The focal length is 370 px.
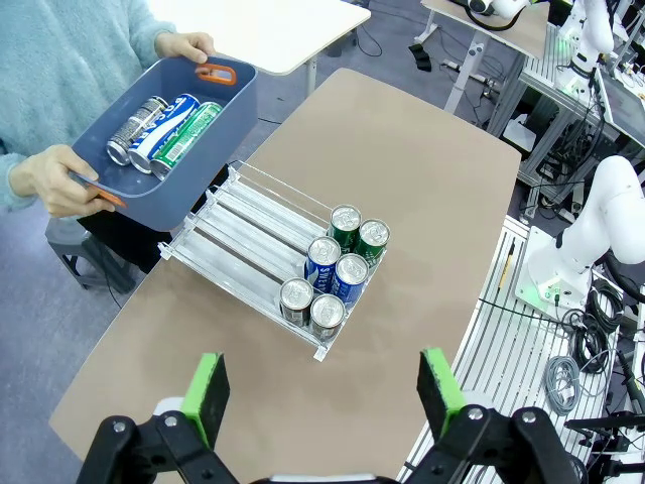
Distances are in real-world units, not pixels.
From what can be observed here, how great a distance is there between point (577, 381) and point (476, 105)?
2.251 meters

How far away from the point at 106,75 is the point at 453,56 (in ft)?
9.641

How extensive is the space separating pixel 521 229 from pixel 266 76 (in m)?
2.022

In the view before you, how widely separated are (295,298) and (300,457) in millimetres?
277

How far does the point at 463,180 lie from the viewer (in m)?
0.836

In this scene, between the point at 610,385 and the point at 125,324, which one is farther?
the point at 610,385

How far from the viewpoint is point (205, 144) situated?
0.476 meters

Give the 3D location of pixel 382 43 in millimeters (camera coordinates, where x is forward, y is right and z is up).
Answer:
(2668, 486, 1660)

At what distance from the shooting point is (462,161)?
86.7 cm

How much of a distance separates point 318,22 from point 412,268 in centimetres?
96.4

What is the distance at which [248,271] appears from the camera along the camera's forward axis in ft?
2.240

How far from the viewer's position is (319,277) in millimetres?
589

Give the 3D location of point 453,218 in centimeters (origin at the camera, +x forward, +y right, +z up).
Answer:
(78.3, 29.1, 5.9)

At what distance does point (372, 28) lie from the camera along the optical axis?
2783mm

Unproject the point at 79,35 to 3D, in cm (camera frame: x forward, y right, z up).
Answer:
(45.4, -42.8, 36.5)

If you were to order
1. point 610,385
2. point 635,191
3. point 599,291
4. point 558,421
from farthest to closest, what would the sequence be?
point 599,291 > point 610,385 > point 558,421 > point 635,191

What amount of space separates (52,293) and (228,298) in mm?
1469

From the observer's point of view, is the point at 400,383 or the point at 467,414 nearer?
the point at 467,414

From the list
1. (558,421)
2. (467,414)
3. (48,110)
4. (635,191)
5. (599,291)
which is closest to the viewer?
(467,414)

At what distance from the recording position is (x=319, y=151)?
83.5cm

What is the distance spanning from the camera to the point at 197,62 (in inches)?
21.13

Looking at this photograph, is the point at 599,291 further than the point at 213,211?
Yes

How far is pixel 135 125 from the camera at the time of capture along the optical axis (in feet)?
1.655
